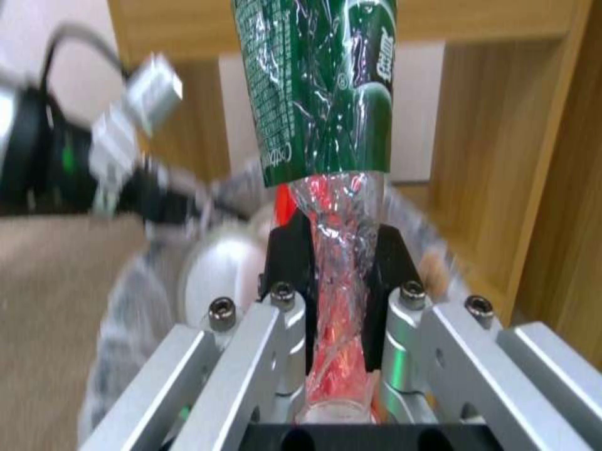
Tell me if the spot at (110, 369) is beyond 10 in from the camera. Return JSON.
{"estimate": false}
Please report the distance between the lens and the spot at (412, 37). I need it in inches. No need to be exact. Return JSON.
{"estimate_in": 15}
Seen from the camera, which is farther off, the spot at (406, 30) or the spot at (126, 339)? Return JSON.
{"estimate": "spot at (406, 30)"}
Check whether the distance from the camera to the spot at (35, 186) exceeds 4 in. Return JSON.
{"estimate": true}
